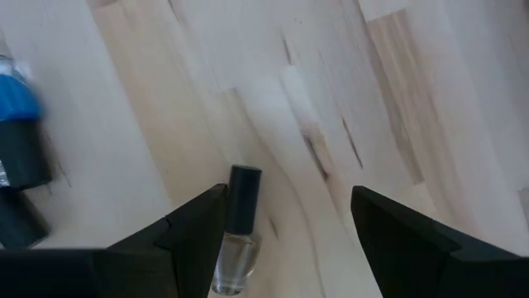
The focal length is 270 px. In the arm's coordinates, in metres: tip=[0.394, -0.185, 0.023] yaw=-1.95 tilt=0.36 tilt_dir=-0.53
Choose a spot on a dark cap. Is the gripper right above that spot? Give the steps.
Dark cap: at (245, 177)
Going straight down, the gripper lands at: (280, 184)
Error right in the image ≈ -0.019 m
Error up in the image ≈ 0.004 m
Image right, in the arm's axes = (cos(yaw), sin(yaw)) = (cos(-1.95), sin(-1.95)) = (-0.370, -0.929)
Image up, in the arm's axes = (-sin(yaw), cos(yaw)) = (0.929, -0.370)
Move = error right × image right + error up × image up = -0.019 × (-0.370, -0.929) + 0.004 × (0.929, -0.370) = (0.011, 0.016) m
New position = tip + move = (0.394, -0.185) + (0.011, 0.016) = (0.405, -0.169) m
Length of the move = √(0.011² + 0.016²) = 0.019 m
Lined up (within 0.02 m)? 0.019 < 0.02, so yes
